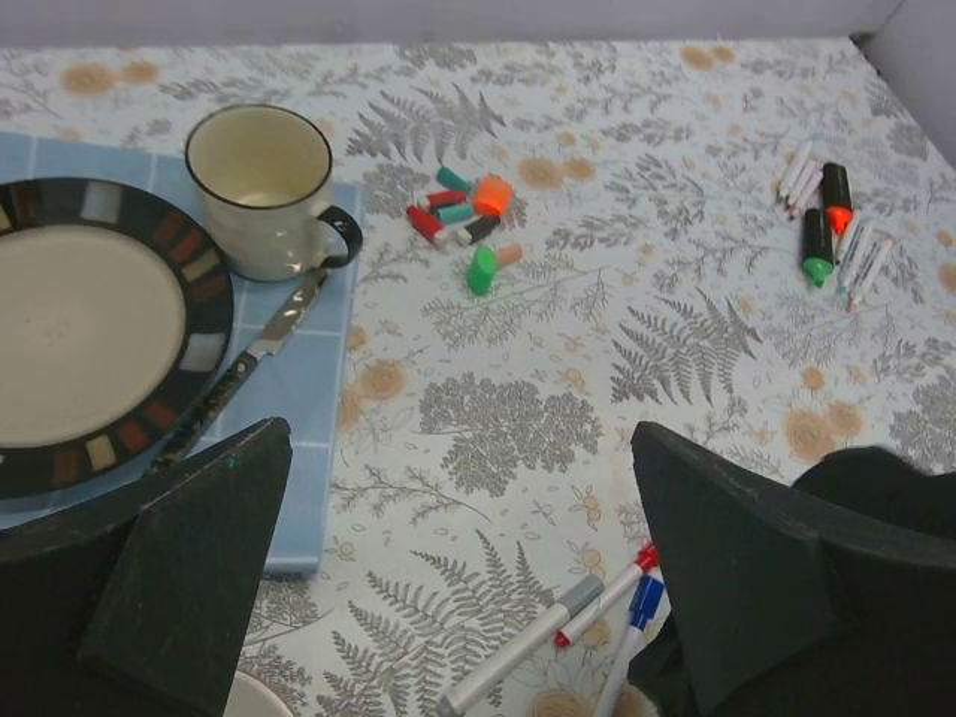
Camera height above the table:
37.4 centimeters
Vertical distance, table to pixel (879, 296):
0.0 centimeters
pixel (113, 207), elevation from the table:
2.3 centimeters
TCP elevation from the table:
23.5 centimeters
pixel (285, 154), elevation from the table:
7.0 centimeters
